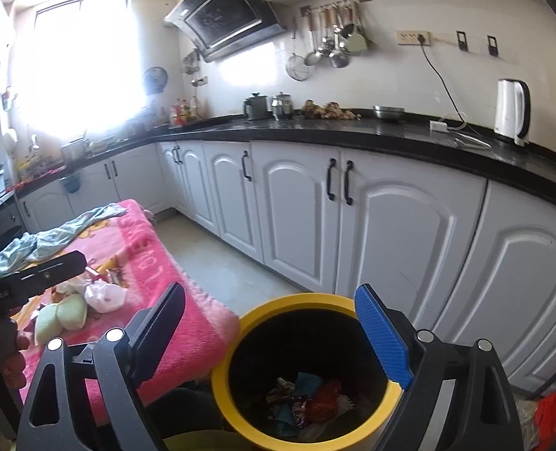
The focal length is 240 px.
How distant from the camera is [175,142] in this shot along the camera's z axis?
4.560ft

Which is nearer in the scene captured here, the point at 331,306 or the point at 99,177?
the point at 331,306

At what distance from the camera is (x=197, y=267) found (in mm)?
1339

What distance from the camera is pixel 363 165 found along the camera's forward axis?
0.58m

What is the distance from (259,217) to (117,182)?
4.281 ft

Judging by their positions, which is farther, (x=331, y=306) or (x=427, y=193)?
(x=427, y=193)

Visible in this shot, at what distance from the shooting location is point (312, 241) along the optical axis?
84.3cm

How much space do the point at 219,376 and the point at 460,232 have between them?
1.877 ft

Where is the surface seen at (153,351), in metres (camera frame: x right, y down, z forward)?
(-0.049, 0.050, 0.075)

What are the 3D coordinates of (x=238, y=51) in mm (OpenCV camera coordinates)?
(-281, -1296, 1396)

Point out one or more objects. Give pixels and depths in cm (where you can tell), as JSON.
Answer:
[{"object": "kettle", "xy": [512, 113]}, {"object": "black counter", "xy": [349, 132], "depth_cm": 54.6}, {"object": "yellow-rimmed black trash bin", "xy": [257, 430]}]

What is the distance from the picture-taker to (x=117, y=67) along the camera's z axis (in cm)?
153.6

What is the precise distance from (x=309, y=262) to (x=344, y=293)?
184 mm

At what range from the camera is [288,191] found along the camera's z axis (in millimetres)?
831

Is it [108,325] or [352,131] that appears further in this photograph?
[352,131]

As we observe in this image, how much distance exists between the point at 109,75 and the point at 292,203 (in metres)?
2.27

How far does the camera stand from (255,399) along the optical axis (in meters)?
0.39

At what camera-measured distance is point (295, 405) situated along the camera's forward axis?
384mm
